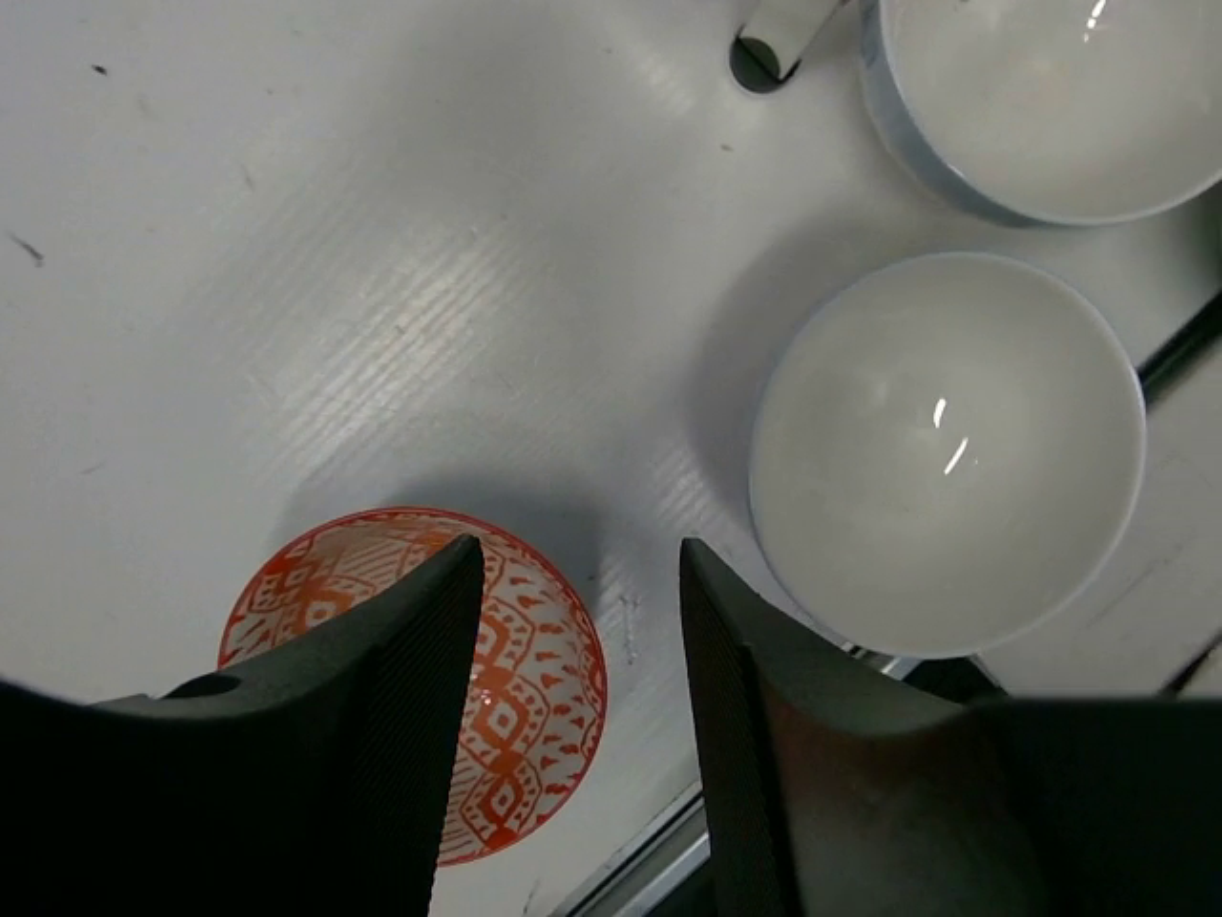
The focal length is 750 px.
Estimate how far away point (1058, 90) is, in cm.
25.8
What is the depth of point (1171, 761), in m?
0.033
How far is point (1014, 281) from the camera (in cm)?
21.2
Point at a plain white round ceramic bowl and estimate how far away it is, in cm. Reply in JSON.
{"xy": [948, 440], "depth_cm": 27.2}
